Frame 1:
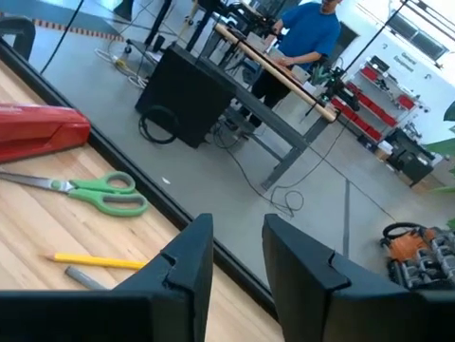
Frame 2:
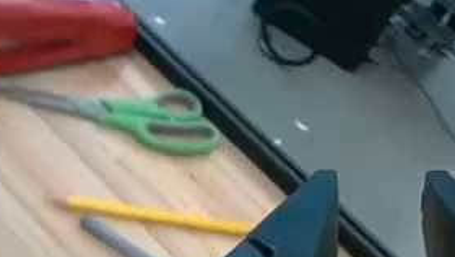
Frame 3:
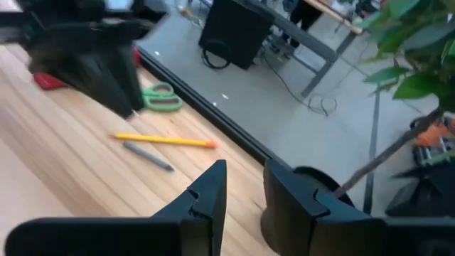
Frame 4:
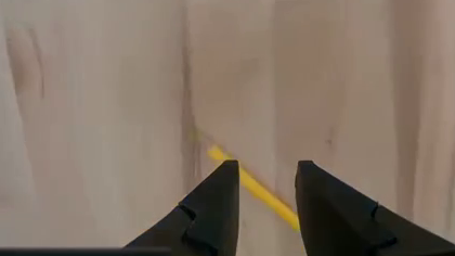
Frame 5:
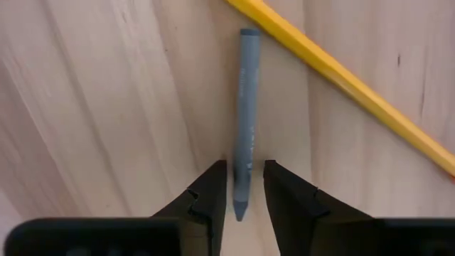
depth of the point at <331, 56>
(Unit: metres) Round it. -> The depth is 0.1 m.
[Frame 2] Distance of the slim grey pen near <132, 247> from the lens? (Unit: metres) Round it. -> I'd estimate 0.4 m.
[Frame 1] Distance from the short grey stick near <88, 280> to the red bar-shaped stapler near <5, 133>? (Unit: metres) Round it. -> It comes to 0.2 m.
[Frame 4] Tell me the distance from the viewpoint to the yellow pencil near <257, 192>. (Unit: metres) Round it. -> Around 0.2 m.
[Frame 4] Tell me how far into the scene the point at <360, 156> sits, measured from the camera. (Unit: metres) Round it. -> Around 0.2 m.
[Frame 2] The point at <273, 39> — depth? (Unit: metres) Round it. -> Around 2.4 m.
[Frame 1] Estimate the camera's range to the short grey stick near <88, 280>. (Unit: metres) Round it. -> The camera is 0.3 m from the short grey stick near <88, 280>.
